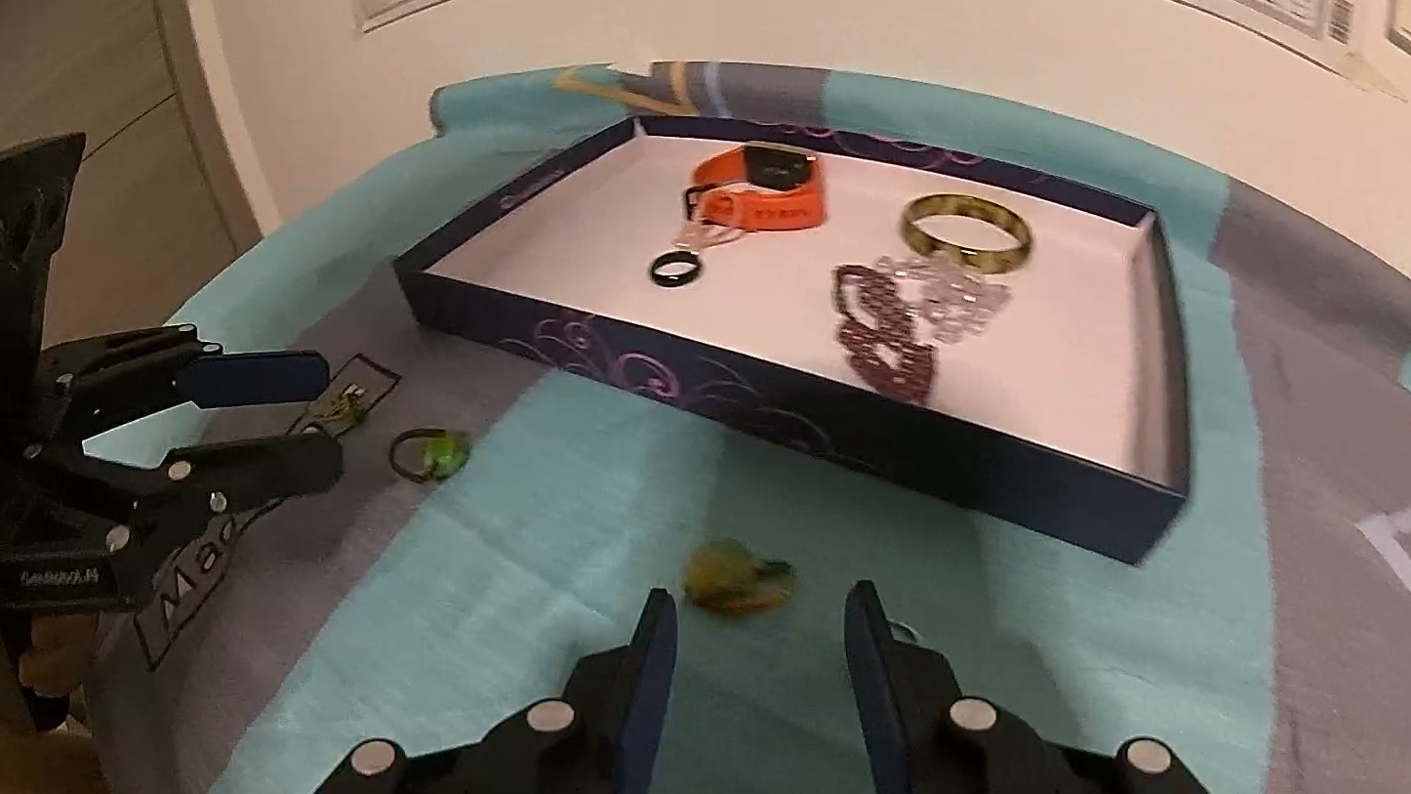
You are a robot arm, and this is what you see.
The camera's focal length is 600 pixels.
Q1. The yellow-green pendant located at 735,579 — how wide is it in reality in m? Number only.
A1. 0.018

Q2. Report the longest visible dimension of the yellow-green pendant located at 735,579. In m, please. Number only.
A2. 0.025

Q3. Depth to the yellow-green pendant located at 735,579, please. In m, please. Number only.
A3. 0.139

